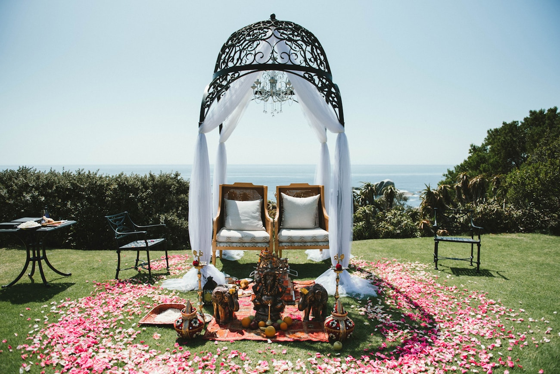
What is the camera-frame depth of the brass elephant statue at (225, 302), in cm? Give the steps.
Opposite edges: (223, 285), (223, 325)
Actual span across the view ≈ 40.3 cm
Apparent span = 325 - 285 = 40 px
Focal length ≈ 330 px
Distance = focal length · actual span / apparent span = 330 · 40.3 / 40 = 332.5 cm
